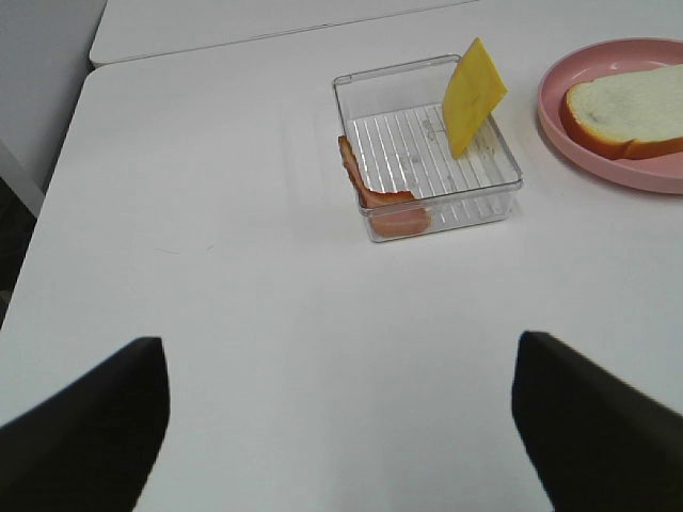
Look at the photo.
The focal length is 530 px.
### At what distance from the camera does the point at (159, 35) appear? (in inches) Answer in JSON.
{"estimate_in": 28.4}

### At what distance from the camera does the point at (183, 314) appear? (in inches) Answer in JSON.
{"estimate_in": 16.9}

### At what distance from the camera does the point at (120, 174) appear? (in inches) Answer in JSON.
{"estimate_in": 21.6}

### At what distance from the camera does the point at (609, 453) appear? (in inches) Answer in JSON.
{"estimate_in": 3.3}

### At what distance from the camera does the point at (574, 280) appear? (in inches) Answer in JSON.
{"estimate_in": 16.1}

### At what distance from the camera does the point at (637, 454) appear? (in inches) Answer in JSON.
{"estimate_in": 3.0}

